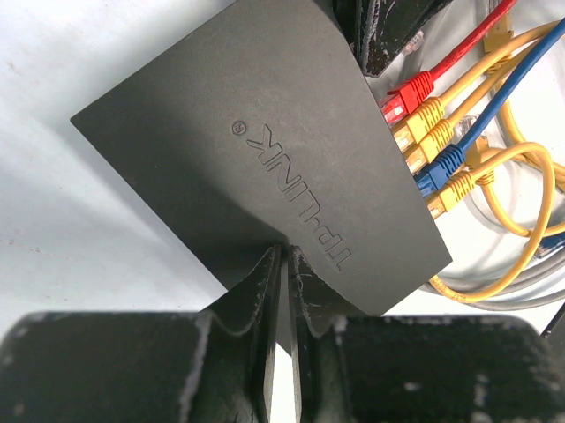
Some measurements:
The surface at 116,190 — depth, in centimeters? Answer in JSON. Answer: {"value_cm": 14.5}
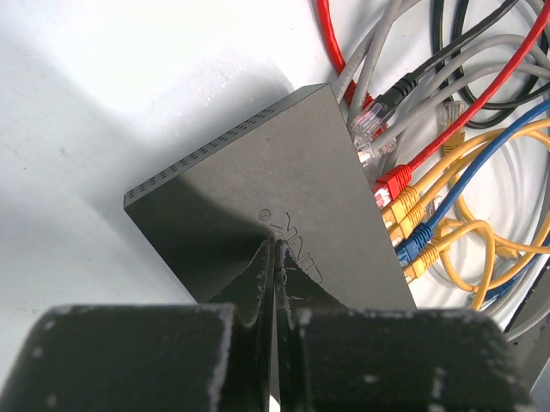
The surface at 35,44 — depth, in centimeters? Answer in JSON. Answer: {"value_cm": 11.7}
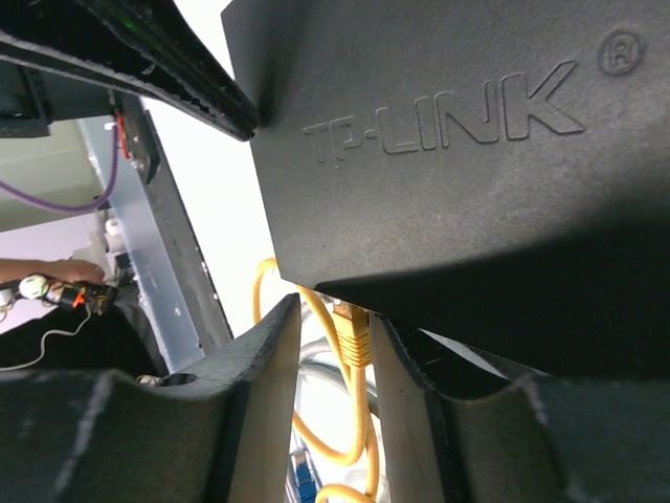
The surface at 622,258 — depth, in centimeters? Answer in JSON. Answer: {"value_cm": 6.6}
